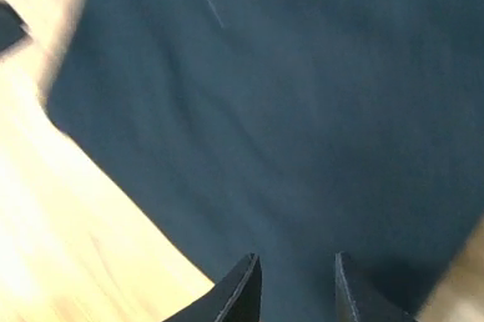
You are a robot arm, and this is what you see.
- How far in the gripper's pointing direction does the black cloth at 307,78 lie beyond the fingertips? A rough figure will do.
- about 0.08 meters
